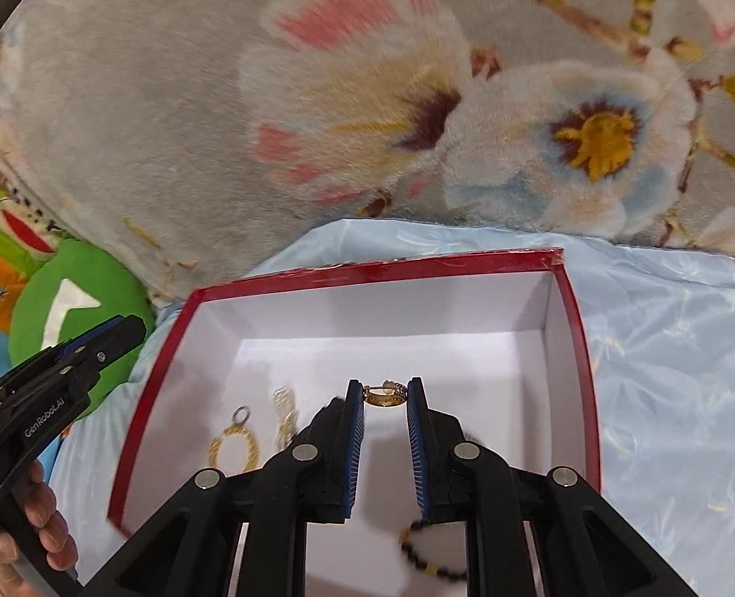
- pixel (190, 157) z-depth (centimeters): 23.6
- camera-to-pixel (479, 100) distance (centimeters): 16.8
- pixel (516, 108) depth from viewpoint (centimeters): 16.5
